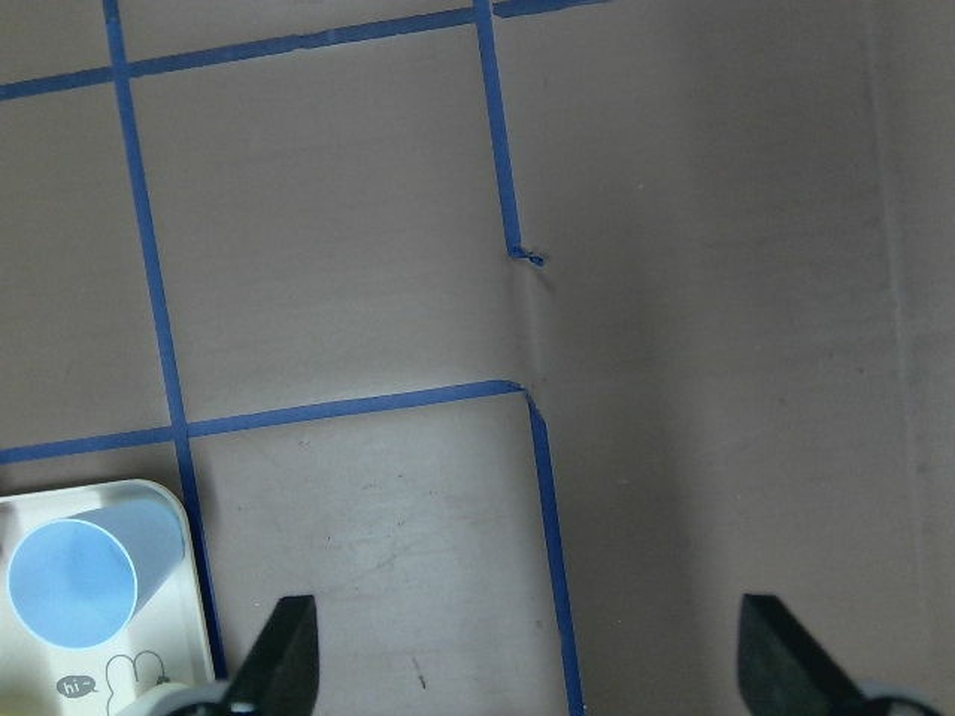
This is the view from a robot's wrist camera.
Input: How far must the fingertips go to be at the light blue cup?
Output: About 399 millimetres.
